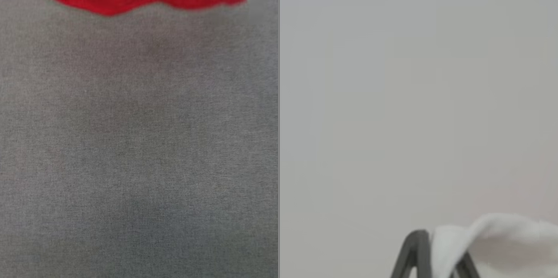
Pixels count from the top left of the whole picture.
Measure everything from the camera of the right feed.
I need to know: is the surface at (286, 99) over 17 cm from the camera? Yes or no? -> yes
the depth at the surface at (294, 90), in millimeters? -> roughly 306 mm
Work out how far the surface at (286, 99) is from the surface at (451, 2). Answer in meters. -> roughly 0.146 m
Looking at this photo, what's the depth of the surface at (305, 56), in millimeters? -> roughly 308 mm
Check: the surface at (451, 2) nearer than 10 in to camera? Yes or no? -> no
